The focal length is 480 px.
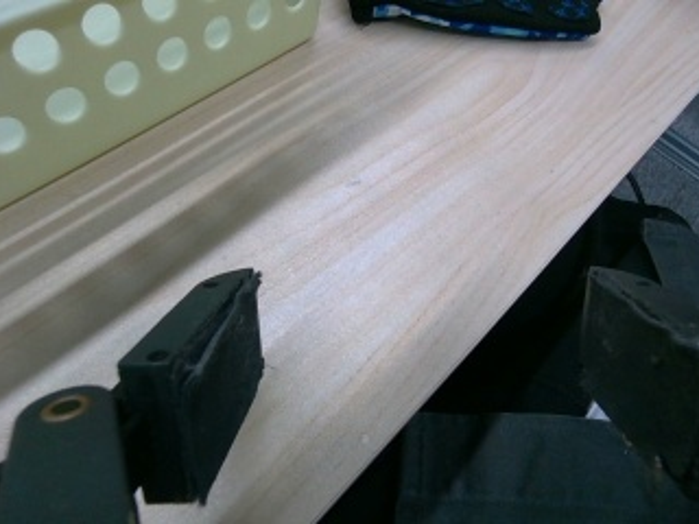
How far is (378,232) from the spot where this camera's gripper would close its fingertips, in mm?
31

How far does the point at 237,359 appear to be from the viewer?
0.269 ft

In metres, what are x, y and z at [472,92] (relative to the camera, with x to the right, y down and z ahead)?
(0.045, -0.062, 0.171)

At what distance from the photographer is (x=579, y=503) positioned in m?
0.18

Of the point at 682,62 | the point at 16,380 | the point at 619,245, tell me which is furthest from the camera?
the point at 619,245

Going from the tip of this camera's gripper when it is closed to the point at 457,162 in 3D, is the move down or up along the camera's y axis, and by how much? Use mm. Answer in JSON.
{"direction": "up", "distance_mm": 40}

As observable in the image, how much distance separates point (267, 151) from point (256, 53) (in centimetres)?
3.4

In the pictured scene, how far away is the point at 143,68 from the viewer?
12.7 cm

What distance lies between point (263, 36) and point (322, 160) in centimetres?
4.4

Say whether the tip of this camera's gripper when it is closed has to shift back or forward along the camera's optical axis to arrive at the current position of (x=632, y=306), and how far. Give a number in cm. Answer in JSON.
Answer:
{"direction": "back", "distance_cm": 3.3}

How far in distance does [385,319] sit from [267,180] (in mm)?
54

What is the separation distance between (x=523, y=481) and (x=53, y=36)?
20.6 centimetres

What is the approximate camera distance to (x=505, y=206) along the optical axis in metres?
0.15

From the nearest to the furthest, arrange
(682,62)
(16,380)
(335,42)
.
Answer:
(16,380) < (335,42) < (682,62)

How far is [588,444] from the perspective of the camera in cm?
19.3

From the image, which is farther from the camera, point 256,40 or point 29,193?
point 256,40

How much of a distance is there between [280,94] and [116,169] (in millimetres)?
56

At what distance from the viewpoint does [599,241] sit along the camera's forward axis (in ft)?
0.80

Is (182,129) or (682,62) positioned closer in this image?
(182,129)

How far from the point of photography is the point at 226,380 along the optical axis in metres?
0.08

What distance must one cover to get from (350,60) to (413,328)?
10.3 cm

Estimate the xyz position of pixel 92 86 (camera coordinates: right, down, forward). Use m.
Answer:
(-0.062, -0.043, 0.120)

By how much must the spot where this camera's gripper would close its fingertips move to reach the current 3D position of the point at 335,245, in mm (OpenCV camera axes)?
(-22, -12, 22)

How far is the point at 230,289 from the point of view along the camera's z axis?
0.08 metres

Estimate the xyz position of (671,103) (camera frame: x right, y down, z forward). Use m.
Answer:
(0.130, -0.064, 0.182)

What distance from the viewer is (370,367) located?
4.68 inches

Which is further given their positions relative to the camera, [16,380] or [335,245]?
[335,245]
